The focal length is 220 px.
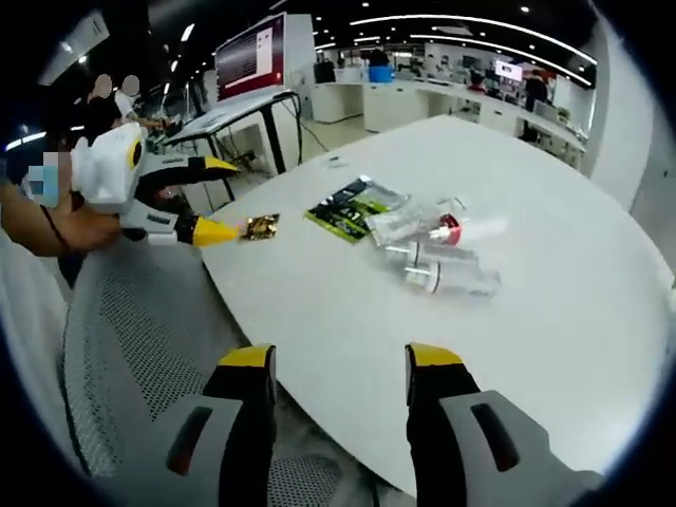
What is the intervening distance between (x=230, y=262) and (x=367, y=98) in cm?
311.0

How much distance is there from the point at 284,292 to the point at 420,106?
2.904 meters

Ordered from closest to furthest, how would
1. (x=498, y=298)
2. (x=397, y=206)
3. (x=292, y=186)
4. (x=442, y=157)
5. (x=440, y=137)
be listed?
(x=498, y=298)
(x=397, y=206)
(x=292, y=186)
(x=442, y=157)
(x=440, y=137)

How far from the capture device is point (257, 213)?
1.302 feet

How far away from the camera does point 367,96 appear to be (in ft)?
8.308

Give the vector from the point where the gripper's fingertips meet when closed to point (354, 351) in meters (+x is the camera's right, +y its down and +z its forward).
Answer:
(0.004, 0.050, 0.089)

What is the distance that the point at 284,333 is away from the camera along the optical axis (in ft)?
0.777

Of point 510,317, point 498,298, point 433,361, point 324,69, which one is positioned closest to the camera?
point 433,361

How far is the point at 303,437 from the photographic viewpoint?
0.155 m

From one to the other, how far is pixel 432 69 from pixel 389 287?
560.4 centimetres

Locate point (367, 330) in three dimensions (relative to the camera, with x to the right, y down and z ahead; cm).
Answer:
(3.0, 8.7, 23.2)

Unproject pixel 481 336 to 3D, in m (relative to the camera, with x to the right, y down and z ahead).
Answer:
(0.161, 0.099, 0.205)

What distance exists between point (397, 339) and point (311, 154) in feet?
8.641

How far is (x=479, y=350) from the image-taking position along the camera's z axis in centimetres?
19.5

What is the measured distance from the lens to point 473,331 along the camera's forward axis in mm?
211

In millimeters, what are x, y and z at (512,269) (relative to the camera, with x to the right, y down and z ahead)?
(256, 30, 258)

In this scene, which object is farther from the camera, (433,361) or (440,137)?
(440,137)

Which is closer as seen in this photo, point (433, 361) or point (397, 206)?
point (433, 361)

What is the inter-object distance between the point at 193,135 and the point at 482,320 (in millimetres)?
609

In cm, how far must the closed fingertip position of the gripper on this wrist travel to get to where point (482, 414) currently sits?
8.9

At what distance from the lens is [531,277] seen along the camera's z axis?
9.57 inches

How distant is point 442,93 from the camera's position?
1.941 metres

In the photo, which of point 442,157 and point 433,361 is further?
point 442,157

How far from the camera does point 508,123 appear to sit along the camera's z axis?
1.439m

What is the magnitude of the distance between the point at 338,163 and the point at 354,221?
0.747 ft

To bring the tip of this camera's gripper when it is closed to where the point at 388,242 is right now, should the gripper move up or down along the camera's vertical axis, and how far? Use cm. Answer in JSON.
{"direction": "up", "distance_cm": 6.6}

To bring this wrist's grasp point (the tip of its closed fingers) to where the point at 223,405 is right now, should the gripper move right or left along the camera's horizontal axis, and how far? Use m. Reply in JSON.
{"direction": "left", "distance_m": 0.049}
